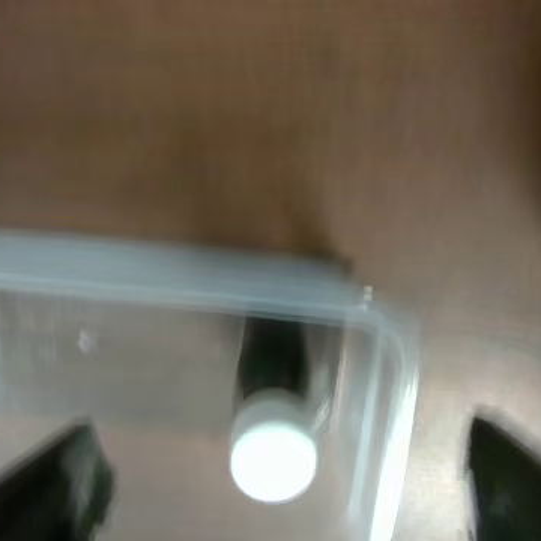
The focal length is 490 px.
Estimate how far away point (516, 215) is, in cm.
25.7
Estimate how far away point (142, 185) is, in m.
0.264
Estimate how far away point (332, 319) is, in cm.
27.6
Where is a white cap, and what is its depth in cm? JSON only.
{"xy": [272, 438], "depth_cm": 16.7}
